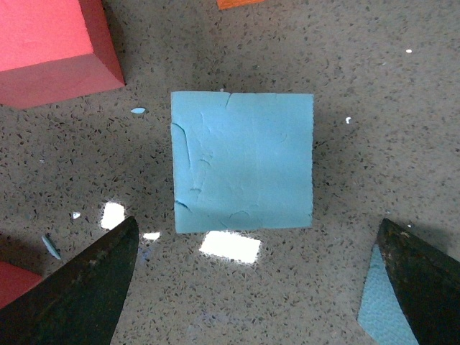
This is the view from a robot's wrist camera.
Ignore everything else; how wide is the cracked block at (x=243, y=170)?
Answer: I'd put it at 61 mm.
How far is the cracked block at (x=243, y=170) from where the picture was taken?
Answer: 123 mm.
